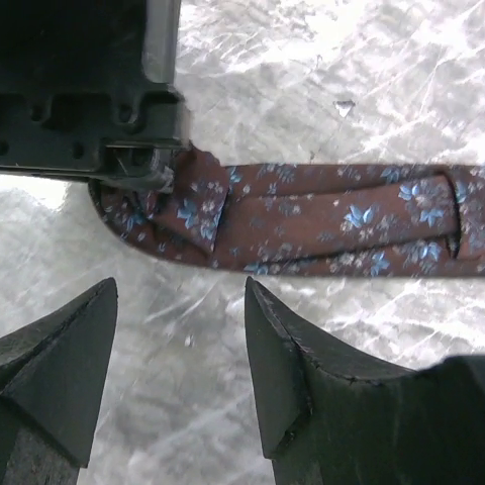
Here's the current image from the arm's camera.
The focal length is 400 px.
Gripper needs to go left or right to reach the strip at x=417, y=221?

right

